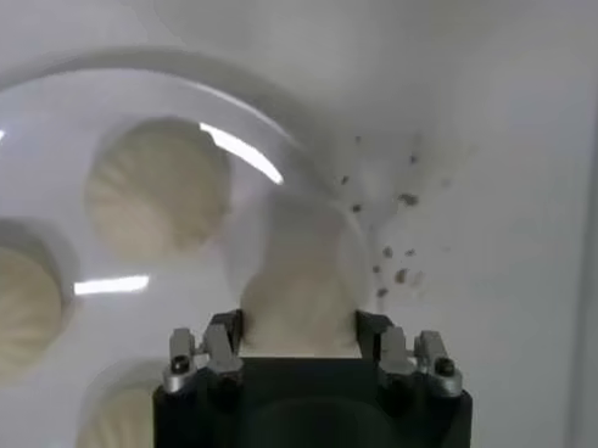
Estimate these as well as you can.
Input: Please verify whether the lens is less than 10 cm from the point at (18, 253). Return a boolean.
Output: false
Input: Please verify whether the lens is less than 20 cm from the point at (425, 259). Return a boolean.
Output: false
Input: Please verify whether the lens is less than 50 cm from the point at (347, 322). Return a boolean.
Output: true
Input: Please verify whether the lens is less than 60 cm from the point at (74, 425). Return a boolean.
Output: true
Input: Please verify whether the lens is less than 20 cm from the point at (182, 173). Return a boolean.
Output: false
Input: Please verify whether the lens is less than 40 cm from the point at (503, 83). Return a boolean.
Output: true
